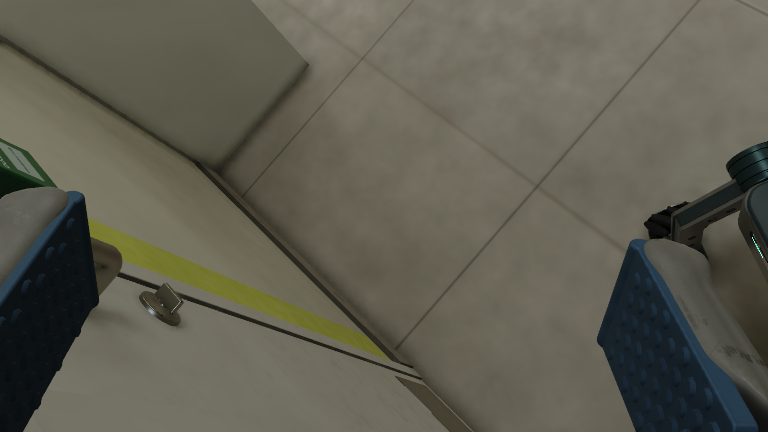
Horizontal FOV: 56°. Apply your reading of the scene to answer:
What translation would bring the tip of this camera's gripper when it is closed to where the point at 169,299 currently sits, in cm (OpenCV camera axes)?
(-20.6, 7.3, 58.2)

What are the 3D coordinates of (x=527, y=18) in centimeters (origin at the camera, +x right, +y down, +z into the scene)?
(35.3, -48.6, 179.1)

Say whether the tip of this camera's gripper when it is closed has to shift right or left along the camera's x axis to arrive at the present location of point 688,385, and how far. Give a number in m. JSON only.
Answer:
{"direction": "right", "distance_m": 0.049}

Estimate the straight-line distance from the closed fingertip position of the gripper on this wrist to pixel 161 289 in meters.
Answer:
0.631

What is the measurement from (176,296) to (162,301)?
0.016 meters

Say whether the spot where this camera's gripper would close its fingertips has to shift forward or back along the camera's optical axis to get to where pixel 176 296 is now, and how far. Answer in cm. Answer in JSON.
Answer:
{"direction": "forward", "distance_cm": 58.1}

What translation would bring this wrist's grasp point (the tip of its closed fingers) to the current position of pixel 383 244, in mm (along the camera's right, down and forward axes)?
(4, 59, 1604)

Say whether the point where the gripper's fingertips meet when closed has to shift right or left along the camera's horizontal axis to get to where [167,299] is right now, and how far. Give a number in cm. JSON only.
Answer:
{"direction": "left", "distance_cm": 20.9}

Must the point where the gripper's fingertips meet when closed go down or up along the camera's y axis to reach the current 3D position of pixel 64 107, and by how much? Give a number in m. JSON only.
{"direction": "up", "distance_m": 0.198}

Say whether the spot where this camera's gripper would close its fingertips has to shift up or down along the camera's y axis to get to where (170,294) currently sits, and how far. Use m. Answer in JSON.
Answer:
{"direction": "down", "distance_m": 0.068}

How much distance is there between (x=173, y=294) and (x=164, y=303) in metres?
0.013

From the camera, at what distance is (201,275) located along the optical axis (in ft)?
3.204

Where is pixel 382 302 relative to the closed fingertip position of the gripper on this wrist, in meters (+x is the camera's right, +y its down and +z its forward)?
(0.001, 0.192, 1.560)

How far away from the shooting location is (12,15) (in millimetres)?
1338

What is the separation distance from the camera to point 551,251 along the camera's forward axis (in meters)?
1.593

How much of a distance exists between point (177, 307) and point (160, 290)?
0.028m

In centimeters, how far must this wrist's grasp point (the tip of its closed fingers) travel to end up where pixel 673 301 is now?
5.5

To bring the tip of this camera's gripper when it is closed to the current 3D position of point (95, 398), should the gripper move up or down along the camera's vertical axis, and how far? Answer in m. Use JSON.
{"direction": "down", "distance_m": 0.111}

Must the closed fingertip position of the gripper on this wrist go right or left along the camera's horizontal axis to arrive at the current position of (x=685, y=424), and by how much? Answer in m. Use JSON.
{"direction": "right", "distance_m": 0.049}

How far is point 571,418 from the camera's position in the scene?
147.5 cm
